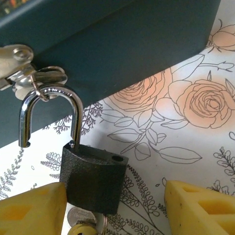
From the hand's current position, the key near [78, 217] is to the left.
